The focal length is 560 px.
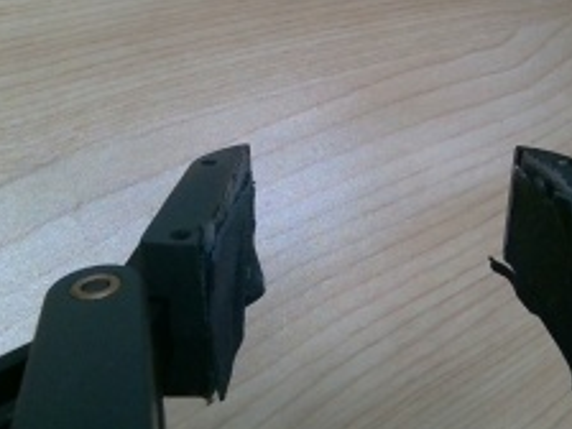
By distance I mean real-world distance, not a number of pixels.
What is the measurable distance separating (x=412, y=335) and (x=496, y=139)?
0.074 metres

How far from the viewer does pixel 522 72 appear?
0.192 m

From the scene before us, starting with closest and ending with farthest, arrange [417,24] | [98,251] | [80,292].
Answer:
[80,292] → [98,251] → [417,24]

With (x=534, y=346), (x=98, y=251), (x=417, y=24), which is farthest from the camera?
(x=417, y=24)

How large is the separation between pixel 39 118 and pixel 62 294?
87mm

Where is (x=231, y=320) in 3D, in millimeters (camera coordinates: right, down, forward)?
(-8, 16, 88)

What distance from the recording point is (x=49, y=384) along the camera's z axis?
0.188 ft

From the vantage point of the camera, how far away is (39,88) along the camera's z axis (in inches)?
5.72

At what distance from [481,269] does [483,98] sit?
61 mm

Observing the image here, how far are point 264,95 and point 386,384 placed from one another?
0.284 ft

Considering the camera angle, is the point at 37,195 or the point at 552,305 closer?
the point at 552,305

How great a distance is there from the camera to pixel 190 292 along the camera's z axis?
74mm

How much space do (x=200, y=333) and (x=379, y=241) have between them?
0.290 feet

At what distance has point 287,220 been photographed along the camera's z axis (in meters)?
0.151

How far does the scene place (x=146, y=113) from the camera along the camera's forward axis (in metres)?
0.151

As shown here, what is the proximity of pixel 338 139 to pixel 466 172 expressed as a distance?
0.043 meters

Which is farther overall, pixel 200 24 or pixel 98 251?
pixel 200 24

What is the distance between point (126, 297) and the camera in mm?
70

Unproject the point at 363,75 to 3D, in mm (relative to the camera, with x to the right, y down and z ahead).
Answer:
(25, -44, 173)

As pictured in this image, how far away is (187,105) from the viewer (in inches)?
6.07

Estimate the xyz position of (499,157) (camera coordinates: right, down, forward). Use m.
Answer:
(0.070, -0.019, 0.176)

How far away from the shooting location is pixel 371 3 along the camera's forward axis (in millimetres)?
183
